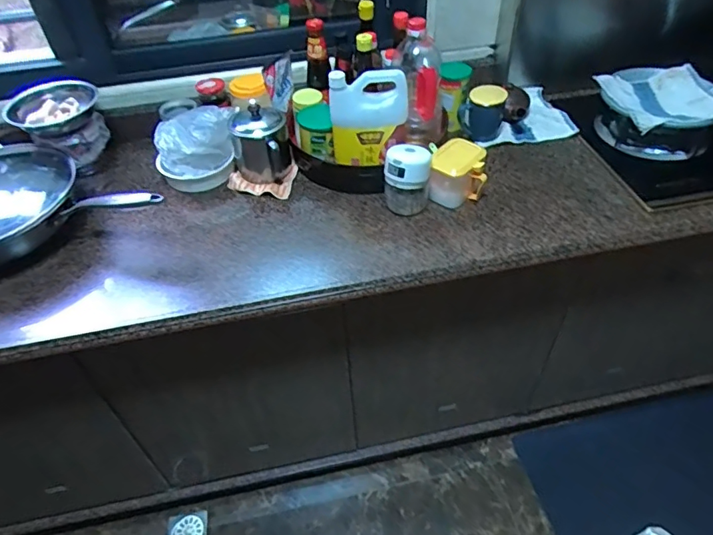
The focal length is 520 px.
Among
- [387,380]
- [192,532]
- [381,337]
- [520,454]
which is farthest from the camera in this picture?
[520,454]

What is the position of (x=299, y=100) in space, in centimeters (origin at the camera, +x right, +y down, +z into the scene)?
(-12.6, -37.2, 115.6)

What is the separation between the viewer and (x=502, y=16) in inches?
51.25

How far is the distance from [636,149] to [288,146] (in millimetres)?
763

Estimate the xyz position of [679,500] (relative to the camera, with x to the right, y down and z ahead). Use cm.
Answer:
(88.1, 63.6, 141.9)

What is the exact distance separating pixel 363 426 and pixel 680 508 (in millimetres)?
894

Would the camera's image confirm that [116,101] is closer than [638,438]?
Yes

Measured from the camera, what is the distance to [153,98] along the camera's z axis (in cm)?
119.1

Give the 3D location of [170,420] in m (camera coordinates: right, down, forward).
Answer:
(-0.453, 0.374, 1.269)

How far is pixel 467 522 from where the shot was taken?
136.0 centimetres

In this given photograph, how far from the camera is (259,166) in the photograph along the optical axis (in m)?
1.104

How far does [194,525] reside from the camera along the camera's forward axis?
1401mm

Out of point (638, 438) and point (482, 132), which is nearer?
point (482, 132)

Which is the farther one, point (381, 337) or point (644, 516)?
point (644, 516)

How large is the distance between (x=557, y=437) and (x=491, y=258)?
878mm

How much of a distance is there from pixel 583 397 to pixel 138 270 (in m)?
1.249

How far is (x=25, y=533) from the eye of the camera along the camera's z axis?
1357mm

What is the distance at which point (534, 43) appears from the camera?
4.730ft

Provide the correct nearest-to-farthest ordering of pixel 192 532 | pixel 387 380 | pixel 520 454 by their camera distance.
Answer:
pixel 387 380, pixel 192 532, pixel 520 454

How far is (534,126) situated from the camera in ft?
4.058

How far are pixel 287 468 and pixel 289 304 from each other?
717 mm

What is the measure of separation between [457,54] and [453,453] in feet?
3.609

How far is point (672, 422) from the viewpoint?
5.047 feet
